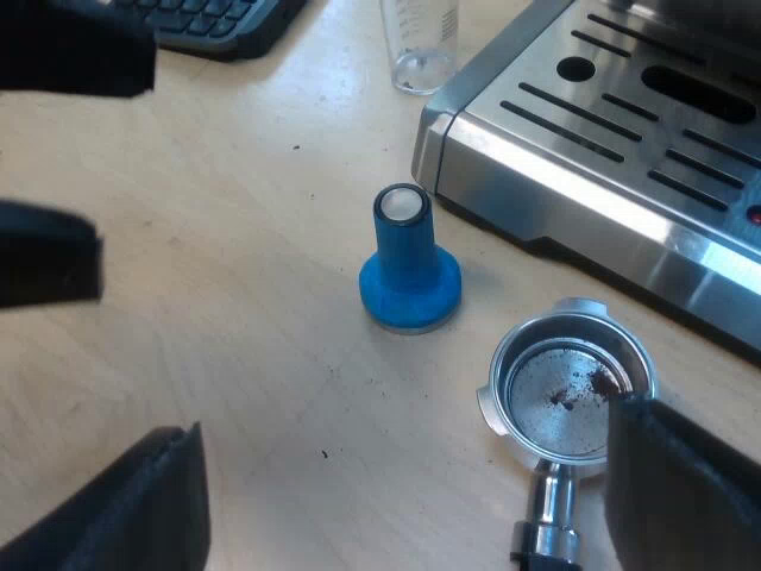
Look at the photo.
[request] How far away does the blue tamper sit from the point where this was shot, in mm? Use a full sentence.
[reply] The blue tamper lies at roughly 329 millimetres from the camera.
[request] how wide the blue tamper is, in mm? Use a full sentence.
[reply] The blue tamper has a width of 42 millimetres.
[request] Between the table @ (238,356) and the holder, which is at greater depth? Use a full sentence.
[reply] Ranking the table and the holder by depth, the farther comes out as the table.
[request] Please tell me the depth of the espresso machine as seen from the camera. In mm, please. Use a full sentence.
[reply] The espresso machine appears at a camera distance of 343 millimetres.
